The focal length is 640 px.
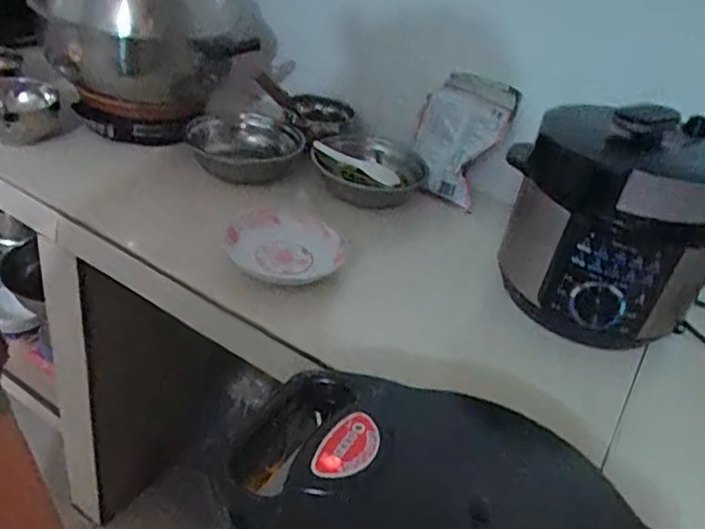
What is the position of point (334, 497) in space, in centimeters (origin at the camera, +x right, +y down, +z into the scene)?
(-1.4, 18.3, 50.5)

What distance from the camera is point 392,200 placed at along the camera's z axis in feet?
3.495

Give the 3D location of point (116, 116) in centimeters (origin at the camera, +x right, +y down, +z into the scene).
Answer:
(-39.5, -24.7, 107.5)

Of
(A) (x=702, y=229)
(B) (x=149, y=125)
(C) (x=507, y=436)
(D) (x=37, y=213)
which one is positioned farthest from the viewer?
(B) (x=149, y=125)

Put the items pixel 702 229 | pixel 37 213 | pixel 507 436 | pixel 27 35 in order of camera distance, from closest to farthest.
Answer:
1. pixel 507 436
2. pixel 702 229
3. pixel 37 213
4. pixel 27 35

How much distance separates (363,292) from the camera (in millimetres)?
1184

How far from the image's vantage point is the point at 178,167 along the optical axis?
106.8 centimetres

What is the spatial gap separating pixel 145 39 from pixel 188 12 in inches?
3.20

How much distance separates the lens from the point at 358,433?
0.553m

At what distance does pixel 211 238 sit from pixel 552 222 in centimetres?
48.2

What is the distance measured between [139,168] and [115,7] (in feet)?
0.824

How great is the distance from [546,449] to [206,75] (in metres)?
0.809

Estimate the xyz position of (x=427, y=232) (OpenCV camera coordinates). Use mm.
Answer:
(124, -53, 1060)

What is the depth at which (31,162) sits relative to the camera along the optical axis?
40.64 inches

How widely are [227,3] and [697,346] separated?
882 millimetres

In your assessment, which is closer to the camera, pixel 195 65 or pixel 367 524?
pixel 367 524

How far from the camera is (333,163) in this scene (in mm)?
1105

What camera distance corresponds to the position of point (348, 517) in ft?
1.619

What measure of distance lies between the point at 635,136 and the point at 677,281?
18.1 centimetres

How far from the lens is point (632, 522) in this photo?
525 mm

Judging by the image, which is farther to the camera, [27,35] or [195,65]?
[27,35]

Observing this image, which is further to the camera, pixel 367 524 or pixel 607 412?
pixel 607 412

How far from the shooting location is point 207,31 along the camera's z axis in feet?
3.463
